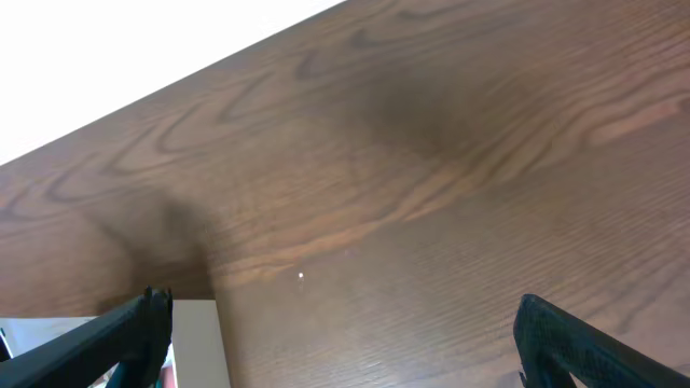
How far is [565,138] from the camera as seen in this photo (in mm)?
396

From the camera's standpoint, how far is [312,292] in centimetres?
41.1

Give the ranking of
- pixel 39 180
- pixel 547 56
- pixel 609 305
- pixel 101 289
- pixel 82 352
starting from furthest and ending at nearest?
pixel 39 180, pixel 101 289, pixel 547 56, pixel 609 305, pixel 82 352

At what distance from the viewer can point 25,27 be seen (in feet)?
1.406

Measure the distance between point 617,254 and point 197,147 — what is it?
53.1 cm

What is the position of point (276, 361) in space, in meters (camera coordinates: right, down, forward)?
(-0.075, 0.193, 0.398)

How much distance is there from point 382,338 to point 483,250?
147mm

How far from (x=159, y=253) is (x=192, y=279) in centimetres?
6.6

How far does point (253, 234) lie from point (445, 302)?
9.66 inches

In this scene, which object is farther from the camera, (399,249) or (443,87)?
(443,87)

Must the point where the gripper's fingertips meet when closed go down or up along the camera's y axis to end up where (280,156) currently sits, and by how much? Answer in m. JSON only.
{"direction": "up", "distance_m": 0.083}

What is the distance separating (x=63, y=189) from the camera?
0.547 metres

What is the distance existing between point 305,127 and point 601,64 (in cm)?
36.9

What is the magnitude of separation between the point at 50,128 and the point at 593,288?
2.590ft

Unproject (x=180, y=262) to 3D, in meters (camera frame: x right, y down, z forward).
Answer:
(-0.214, 0.093, 0.462)

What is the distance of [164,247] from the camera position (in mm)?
474

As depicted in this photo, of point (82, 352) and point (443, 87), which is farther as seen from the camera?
point (443, 87)

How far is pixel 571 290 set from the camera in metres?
0.351

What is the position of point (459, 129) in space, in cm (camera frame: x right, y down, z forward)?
(14.5, -7.7, 42.8)

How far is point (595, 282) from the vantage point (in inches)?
13.72

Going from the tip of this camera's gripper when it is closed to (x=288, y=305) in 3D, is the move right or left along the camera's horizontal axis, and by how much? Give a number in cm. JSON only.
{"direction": "left", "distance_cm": 6.3}

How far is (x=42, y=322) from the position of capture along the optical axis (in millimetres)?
322

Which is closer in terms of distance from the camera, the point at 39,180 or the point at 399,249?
the point at 399,249

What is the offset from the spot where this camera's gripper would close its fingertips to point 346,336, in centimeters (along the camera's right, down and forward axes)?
(0.6, 12.6, 29.4)

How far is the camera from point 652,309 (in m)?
0.331

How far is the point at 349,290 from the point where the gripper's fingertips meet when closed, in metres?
0.317

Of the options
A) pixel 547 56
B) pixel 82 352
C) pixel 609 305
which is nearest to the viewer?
pixel 82 352
